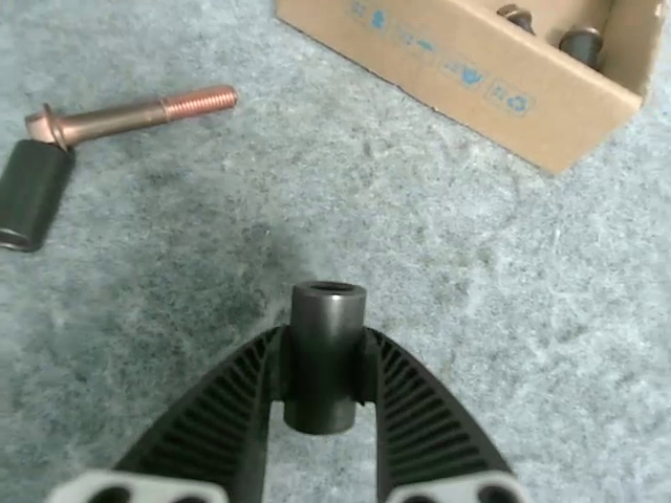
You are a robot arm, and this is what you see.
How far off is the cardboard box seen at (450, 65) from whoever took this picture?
about 19.4 centimeters
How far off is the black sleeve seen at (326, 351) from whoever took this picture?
about 11.2 centimeters
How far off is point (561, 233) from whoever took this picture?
about 20.8 centimeters
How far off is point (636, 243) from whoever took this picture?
about 21.6 centimeters
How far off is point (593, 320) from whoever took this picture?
about 19.5 centimeters
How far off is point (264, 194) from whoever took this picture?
about 18.2 centimeters
